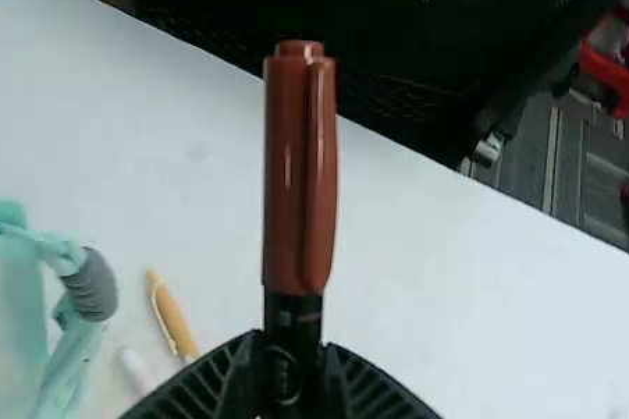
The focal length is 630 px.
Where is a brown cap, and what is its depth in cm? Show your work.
Pixel: (299, 77)
Edge pixels: (299, 294), (301, 41)
Size in pixels = √((301 - 299)² + (294 - 41)²) = 253 px
Real size ≈ 4.8 cm
Distance from the camera = focal length × real size / size in pixels = 630 × 4.8 / 253 = 12.0 cm
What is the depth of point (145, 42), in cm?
51.9
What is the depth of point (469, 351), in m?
0.46
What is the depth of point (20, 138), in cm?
44.1
